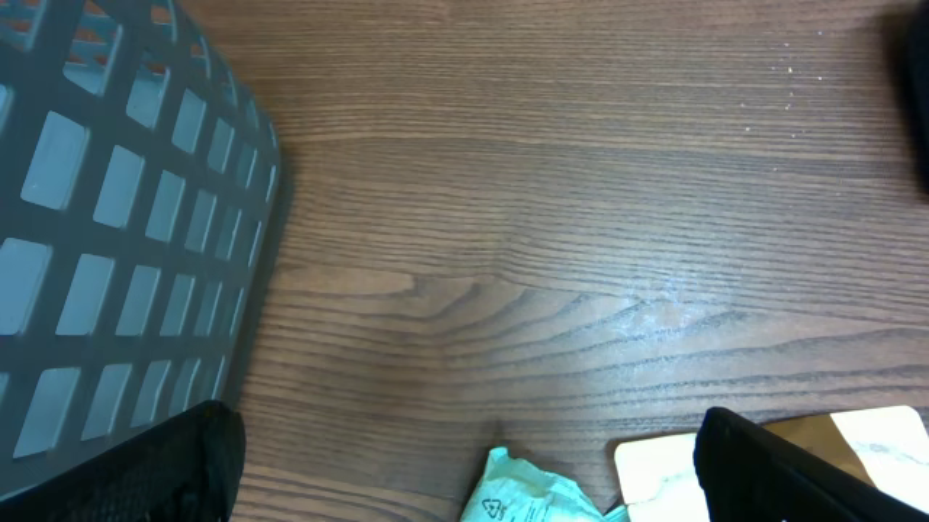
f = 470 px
> how much do we shift the wrist sideways to center the fingers on the green packet at pixel (524, 493)
3.0cm right
> In the direction the fingers point, how far is the green packet at pixel (524, 493) ahead of the jaws?
8.9cm
